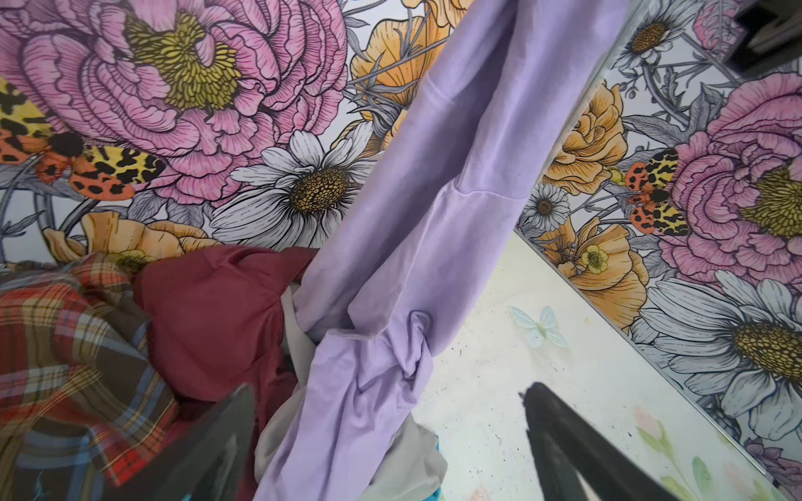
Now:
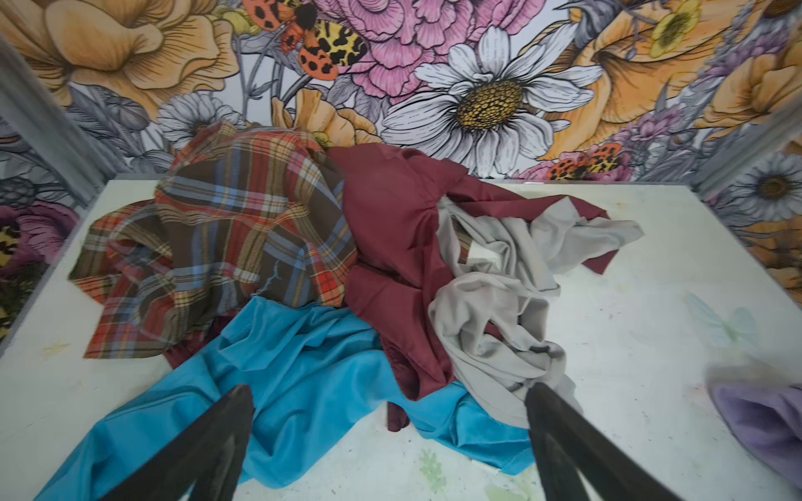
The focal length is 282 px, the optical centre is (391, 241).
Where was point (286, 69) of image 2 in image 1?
[55, 198]
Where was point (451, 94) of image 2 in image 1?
[279, 187]
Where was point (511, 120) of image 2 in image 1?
[346, 197]
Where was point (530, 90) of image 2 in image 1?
[353, 172]
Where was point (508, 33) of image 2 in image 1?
[314, 133]
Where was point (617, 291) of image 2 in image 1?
[463, 326]
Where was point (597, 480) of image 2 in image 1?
on the gripper
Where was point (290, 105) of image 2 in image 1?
[75, 233]
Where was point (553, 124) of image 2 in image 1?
hidden
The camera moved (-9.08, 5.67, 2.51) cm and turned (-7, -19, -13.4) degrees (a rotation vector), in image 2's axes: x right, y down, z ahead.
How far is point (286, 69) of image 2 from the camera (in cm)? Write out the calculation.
Match in image 1: (55, 198)
Lens distortion: small, but non-square pixels can throw off triangulation
Depth by eye ≈ 38.7 cm
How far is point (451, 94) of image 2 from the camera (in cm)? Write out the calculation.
Match in image 1: (279, 187)
Lens distortion: small, but non-square pixels can throw off triangulation
Depth by eye ≈ 43.5 cm
